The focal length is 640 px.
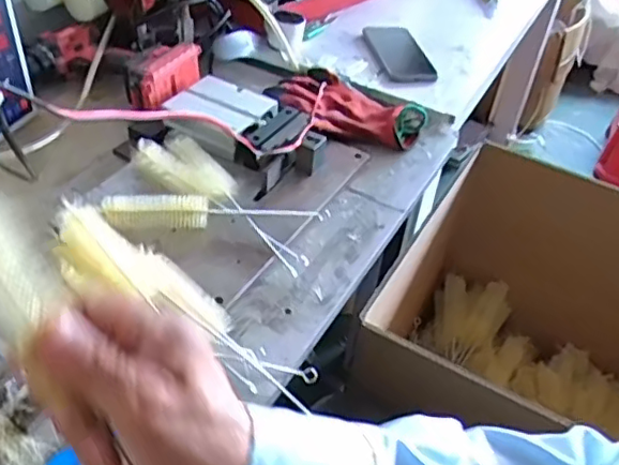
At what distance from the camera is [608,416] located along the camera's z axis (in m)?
0.99

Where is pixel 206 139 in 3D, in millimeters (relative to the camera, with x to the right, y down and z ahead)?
(-124, -111, 771)

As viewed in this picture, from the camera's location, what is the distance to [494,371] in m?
1.02

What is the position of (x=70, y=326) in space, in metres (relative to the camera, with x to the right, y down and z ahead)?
(-0.111, 0.043, 0.297)

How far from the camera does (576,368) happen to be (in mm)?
1006

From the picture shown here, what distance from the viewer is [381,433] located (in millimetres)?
350

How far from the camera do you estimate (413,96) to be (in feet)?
3.01

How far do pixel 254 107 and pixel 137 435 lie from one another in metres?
0.57

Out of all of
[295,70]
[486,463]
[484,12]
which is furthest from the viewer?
[484,12]

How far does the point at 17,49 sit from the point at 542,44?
1656mm

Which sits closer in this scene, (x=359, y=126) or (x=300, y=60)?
(x=359, y=126)

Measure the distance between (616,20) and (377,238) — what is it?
206.9 centimetres

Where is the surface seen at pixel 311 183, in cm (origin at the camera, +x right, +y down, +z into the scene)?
(0.2, -5.8, 76.2)

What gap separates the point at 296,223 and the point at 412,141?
240mm

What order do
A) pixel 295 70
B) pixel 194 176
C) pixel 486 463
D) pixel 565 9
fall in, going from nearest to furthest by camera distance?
1. pixel 486 463
2. pixel 194 176
3. pixel 295 70
4. pixel 565 9

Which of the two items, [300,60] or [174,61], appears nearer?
[174,61]

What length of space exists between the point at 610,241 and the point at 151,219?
668mm

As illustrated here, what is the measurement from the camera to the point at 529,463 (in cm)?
35.8

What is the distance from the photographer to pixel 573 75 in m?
2.37

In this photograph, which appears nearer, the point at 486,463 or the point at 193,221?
the point at 486,463

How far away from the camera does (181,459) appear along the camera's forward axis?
286 millimetres

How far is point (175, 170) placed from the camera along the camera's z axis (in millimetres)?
711

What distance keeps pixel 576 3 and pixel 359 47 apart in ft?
4.75
